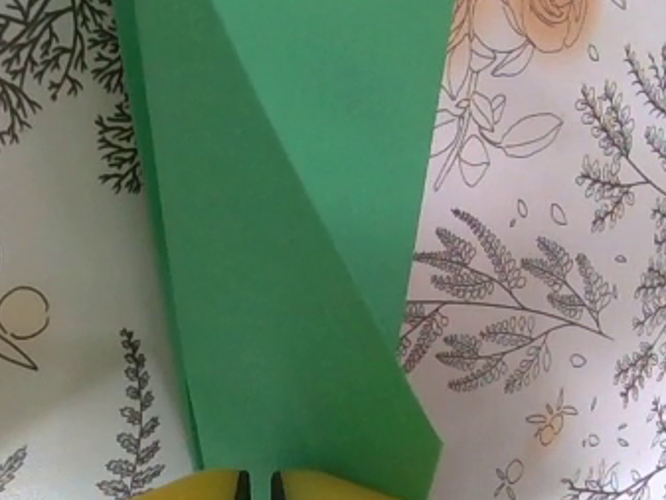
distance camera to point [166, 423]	11.8 cm
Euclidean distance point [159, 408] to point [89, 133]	4.3 cm
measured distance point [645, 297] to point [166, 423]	13.7 cm
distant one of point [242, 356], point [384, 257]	point [384, 257]
